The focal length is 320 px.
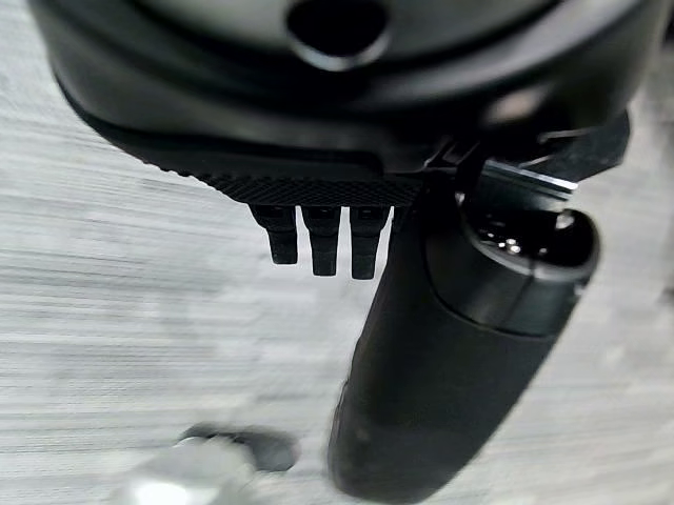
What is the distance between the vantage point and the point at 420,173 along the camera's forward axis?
0.063 m

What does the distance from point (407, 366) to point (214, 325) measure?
1.767 feet

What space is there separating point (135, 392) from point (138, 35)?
1.990 feet

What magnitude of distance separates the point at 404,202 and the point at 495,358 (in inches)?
1.59

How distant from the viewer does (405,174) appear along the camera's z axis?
2.45 inches

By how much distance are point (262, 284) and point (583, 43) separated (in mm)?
567

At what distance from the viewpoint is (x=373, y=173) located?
0.206 ft

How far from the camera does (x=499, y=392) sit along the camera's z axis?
2.93 inches

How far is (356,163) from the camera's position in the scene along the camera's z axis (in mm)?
60

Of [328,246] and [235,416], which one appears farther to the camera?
[235,416]

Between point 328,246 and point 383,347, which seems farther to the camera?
point 328,246

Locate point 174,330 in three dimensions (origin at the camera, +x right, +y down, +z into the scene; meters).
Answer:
(-0.294, 0.110, 0.528)

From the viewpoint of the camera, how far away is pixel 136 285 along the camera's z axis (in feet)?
1.681

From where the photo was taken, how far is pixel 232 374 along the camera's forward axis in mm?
552

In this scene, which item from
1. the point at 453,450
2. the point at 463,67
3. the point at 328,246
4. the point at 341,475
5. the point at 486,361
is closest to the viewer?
the point at 463,67

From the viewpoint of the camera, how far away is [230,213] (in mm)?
553

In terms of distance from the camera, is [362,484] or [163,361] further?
[163,361]

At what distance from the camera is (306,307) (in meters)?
0.599

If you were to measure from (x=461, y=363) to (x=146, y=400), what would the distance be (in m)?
0.595

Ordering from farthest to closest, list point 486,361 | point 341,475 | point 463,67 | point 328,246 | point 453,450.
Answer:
point 328,246, point 341,475, point 453,450, point 486,361, point 463,67

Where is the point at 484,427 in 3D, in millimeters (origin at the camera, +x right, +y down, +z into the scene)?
(35, 43, 83)

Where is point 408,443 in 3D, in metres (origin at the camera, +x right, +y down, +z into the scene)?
(0.016, 0.052, 0.094)

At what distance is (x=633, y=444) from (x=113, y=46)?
4.438ft
